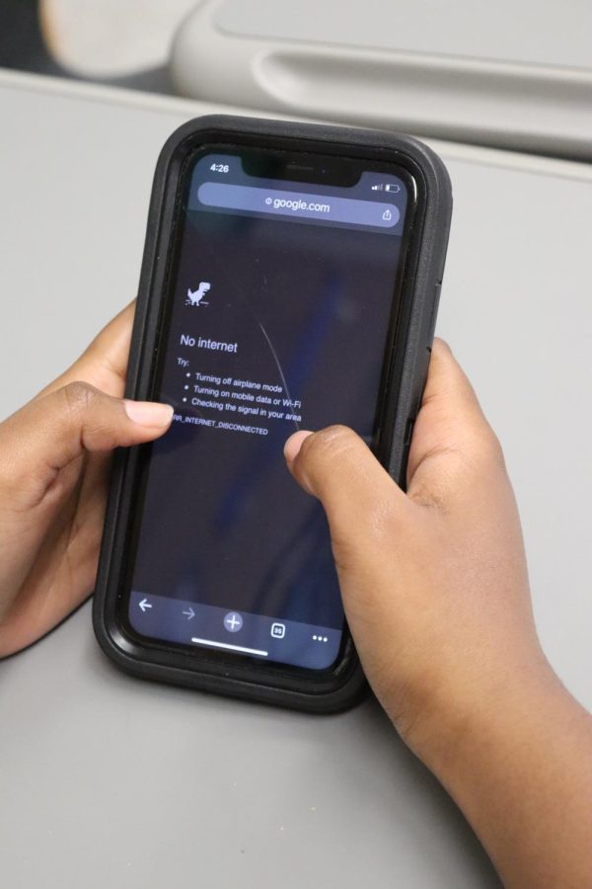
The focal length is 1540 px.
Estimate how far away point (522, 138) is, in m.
0.48
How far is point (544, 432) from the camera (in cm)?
43.3
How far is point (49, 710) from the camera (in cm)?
41.0
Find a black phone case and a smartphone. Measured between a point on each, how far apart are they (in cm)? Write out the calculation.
Black phone case: pixel (394, 412), depth ≈ 40.8 cm
Smartphone: pixel (252, 373), depth ≈ 41.9 cm
Gap in the image plane ≈ 3.9 cm
Depth gap = 41.9 - 40.8 = 1.1 cm
Total distance = √(gap in the image plane² + depth gap²) = √(3.9² + 1.1²) = 4.1 cm
